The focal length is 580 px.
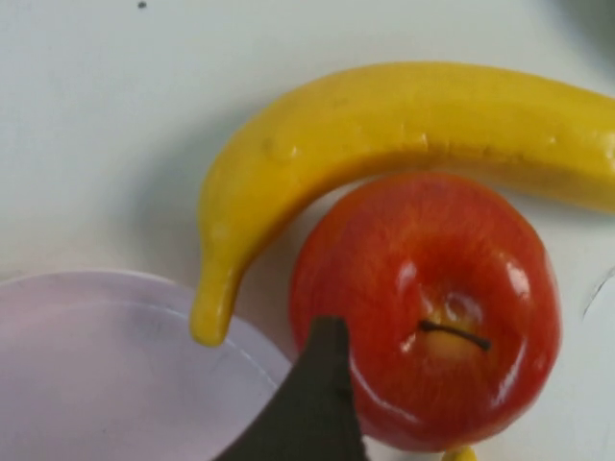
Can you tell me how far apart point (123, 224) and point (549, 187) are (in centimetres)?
15.8

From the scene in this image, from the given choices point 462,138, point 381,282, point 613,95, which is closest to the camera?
point 381,282

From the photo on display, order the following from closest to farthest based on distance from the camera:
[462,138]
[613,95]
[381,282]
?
[381,282]
[462,138]
[613,95]

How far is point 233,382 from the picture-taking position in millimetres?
224

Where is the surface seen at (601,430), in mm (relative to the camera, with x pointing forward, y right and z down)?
(219, 111, 72)

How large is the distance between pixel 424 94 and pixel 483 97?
19 millimetres

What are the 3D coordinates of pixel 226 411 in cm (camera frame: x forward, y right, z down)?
(22.4, -3.0, 6.7)

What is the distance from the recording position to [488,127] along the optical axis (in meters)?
0.185

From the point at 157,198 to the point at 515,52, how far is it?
0.151m

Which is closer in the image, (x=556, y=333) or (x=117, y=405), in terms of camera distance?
(x=556, y=333)

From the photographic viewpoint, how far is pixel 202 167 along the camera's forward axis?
0.755ft

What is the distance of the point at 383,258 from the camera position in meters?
0.151

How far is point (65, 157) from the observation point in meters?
0.234

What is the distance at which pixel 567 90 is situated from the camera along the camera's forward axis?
190 mm

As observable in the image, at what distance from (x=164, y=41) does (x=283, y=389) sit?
7.52 inches

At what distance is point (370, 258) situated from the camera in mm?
152

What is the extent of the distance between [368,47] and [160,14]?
84 mm

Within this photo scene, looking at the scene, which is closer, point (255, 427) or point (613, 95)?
point (255, 427)

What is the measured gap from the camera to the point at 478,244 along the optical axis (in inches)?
5.87

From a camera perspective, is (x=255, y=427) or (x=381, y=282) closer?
(x=255, y=427)

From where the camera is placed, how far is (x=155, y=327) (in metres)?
0.225

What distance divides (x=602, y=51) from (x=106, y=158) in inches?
7.79

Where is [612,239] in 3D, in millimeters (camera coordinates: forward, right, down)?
(221, 117, 1)
